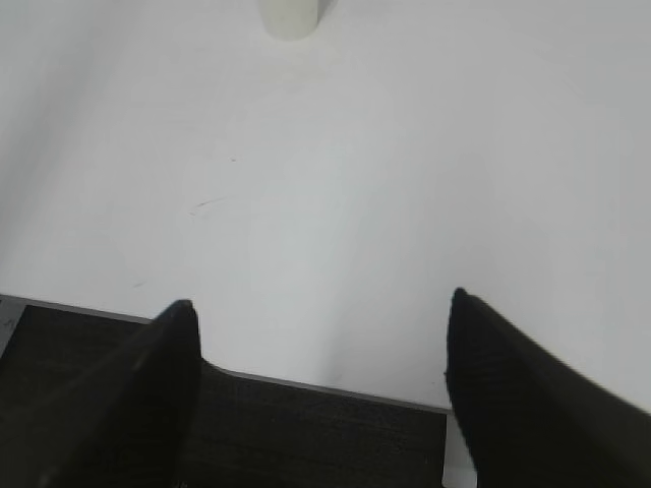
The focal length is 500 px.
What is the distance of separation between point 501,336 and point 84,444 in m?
0.072

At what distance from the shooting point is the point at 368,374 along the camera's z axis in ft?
1.061

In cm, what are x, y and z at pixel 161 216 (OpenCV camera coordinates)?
(-13.0, -0.7, 38.9)

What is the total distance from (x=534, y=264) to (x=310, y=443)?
0.775 m

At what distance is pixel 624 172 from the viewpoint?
392 mm

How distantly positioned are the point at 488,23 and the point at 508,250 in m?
0.242

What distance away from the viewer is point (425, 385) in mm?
319

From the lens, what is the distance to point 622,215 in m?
0.374

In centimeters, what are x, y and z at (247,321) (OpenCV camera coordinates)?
(-5.5, 6.6, 34.4)

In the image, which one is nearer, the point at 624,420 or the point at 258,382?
the point at 624,420

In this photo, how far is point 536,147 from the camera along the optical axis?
40.7 centimetres

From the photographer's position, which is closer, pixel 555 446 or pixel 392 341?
pixel 555 446

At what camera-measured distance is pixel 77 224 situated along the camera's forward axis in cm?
38.8

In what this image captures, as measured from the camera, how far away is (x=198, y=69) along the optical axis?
0.466 m

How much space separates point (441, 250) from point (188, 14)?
1.141ft

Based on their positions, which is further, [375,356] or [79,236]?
[79,236]

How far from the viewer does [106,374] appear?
0.084 metres

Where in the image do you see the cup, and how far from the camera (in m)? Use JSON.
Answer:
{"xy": [291, 19], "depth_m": 0.455}
